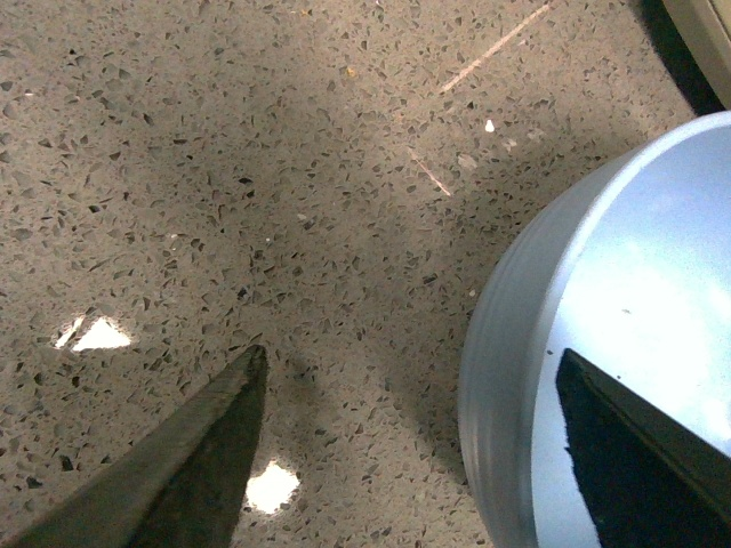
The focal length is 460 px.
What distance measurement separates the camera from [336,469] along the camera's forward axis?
4.68 inches

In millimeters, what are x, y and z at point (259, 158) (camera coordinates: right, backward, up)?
(-26, -114, 31)

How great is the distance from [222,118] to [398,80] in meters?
0.050

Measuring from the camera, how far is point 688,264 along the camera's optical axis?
0.148 meters

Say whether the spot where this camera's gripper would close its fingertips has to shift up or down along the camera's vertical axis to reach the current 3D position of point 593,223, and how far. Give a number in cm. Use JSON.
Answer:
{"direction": "up", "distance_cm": 2.8}

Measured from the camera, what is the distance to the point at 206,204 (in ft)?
0.357

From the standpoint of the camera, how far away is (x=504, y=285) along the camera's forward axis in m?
0.093

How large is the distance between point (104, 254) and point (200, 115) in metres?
0.039

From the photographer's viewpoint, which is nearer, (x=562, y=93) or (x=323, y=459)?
(x=323, y=459)

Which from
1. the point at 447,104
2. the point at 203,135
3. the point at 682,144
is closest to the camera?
the point at 682,144

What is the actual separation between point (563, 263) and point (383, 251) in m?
0.057

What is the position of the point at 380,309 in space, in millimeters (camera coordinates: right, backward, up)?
(4, -124, -8)

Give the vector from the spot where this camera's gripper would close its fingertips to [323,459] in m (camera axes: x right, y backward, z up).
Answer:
(-0.021, -0.016, -0.028)

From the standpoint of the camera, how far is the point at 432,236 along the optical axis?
13.1cm

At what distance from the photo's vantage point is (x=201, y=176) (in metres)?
0.108

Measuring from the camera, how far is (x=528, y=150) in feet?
0.473

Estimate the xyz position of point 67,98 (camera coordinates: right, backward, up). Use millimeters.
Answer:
(-65, -99, 40)

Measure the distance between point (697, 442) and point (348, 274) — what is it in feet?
0.263

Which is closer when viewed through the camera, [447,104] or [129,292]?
[129,292]

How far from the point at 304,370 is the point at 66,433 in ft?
0.174

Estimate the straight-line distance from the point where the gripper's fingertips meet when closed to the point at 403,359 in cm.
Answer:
2.5

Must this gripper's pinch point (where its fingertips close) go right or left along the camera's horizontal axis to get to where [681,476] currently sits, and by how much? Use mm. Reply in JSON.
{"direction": "right", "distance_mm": 34}

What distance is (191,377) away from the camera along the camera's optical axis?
106 millimetres

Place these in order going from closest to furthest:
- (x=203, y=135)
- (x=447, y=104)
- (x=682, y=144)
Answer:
(x=682, y=144), (x=203, y=135), (x=447, y=104)

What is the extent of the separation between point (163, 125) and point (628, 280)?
0.146m

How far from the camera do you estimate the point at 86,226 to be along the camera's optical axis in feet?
0.327

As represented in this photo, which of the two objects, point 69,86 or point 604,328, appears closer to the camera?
point 69,86
